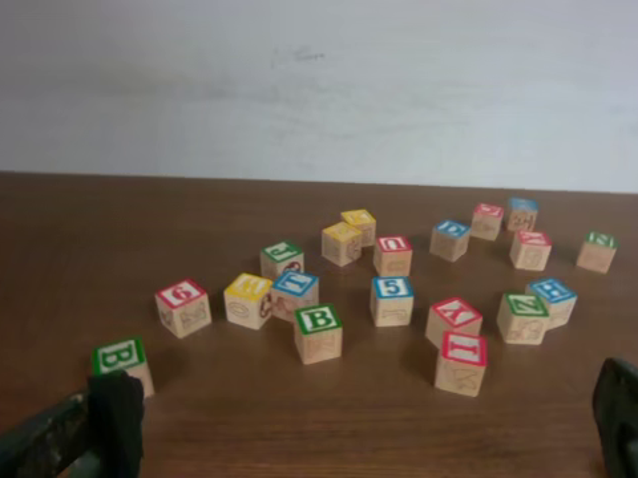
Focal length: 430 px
is the wooden block located at [246, 292] thinner than 8 cm across
(A) No (B) Yes
B

